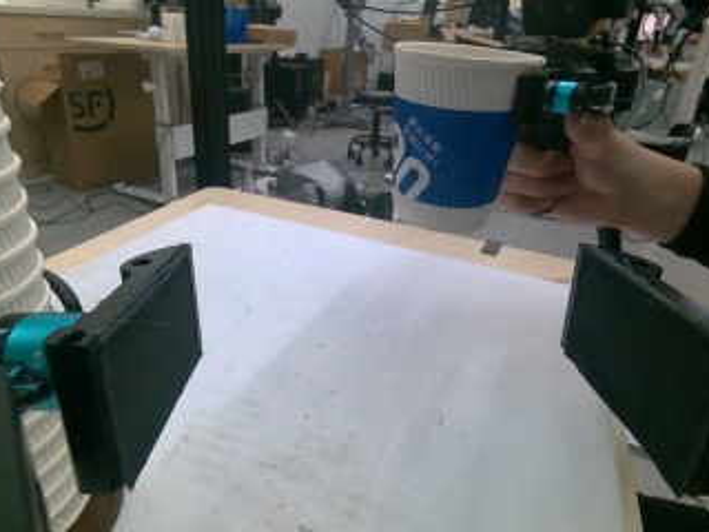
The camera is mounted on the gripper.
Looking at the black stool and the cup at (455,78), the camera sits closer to the cup.
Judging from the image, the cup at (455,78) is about ten centimetres long.
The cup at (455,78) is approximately six centimetres in width.
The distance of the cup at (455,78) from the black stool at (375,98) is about three hundred three centimetres.
